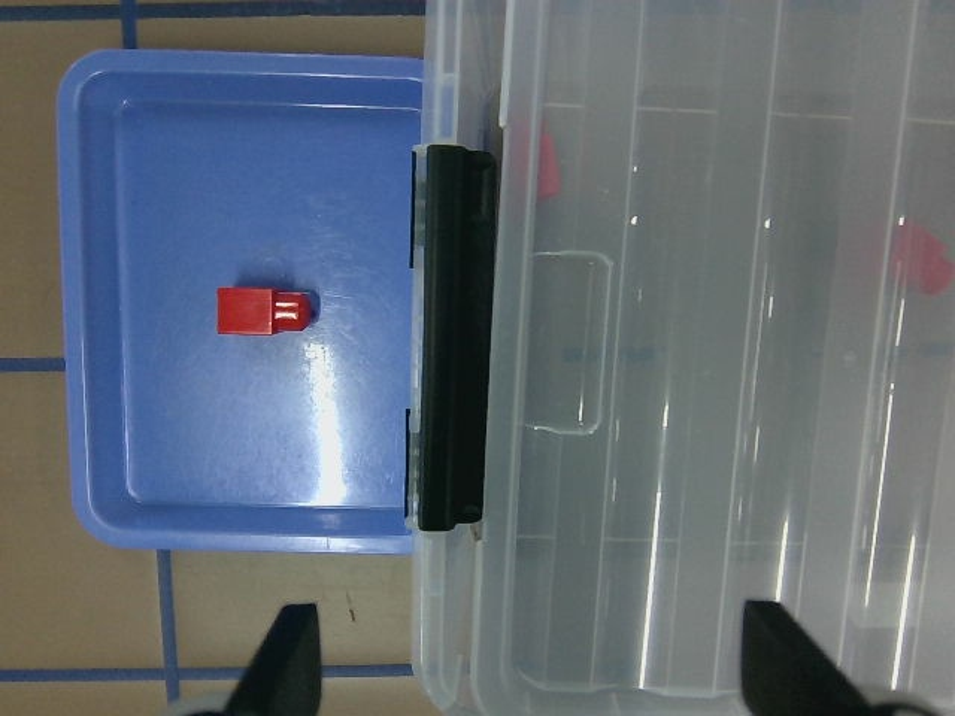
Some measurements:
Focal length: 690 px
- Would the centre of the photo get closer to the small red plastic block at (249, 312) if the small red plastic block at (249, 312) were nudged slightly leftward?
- no
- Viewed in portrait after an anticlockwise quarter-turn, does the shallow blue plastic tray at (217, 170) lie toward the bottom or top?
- bottom
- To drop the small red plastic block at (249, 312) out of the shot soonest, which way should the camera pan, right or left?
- right
